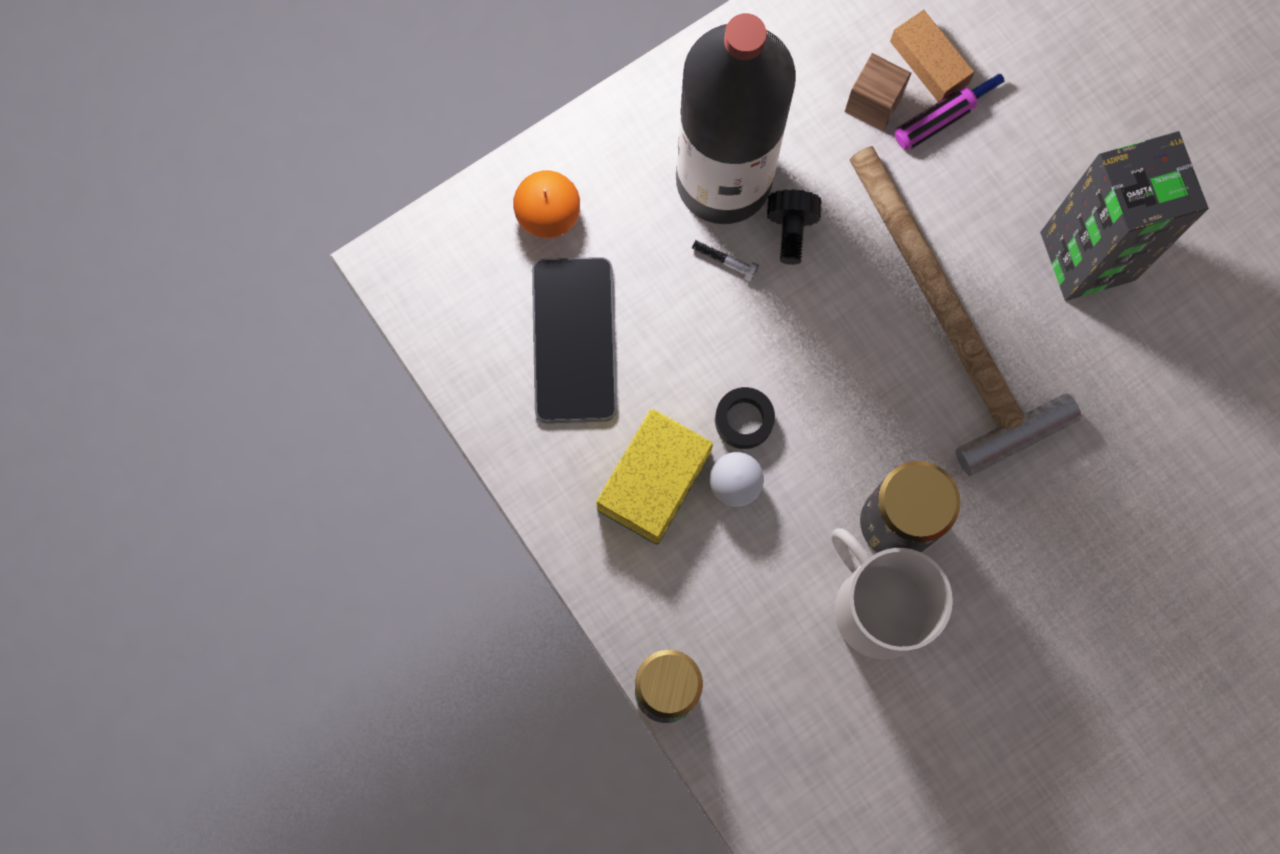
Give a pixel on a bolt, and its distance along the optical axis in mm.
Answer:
(793,219), 1507 mm

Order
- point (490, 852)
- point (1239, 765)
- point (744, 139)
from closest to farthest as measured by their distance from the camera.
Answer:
point (744, 139), point (1239, 765), point (490, 852)

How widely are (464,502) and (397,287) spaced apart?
90.9cm

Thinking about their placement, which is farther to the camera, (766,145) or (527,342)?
(527,342)

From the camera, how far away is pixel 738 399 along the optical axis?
1490mm

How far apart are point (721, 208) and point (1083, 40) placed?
0.385 metres

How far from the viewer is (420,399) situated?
2436 mm

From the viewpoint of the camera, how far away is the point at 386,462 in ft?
7.933

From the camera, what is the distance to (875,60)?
4.965 feet

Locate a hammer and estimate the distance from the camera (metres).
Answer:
(962, 333), 1.495 metres

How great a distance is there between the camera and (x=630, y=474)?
145.4 cm

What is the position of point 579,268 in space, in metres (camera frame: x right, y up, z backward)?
(-0.054, 0.141, -1.524)

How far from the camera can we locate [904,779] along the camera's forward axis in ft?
4.737

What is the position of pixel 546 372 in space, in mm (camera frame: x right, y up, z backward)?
(-82, 48, -1505)

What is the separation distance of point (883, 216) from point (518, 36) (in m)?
1.166

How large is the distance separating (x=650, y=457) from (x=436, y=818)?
3.415 ft

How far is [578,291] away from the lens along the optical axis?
1.519 meters

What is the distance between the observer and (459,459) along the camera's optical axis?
2419 millimetres
